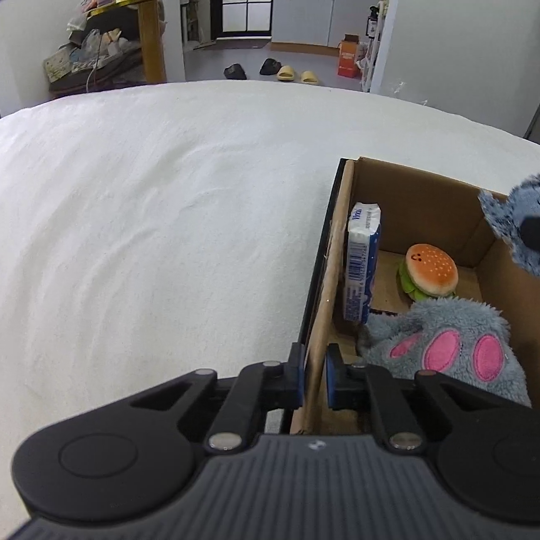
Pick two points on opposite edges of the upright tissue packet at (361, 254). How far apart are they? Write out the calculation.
Physical size ≈ 8.6 cm
Opposite edges: (356, 323), (366, 204)
Apparent size = √((366 - 356)² + (323 - 204)²) = 119 px
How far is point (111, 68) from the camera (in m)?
0.844
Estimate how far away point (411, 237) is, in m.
0.277
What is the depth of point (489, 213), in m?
0.165
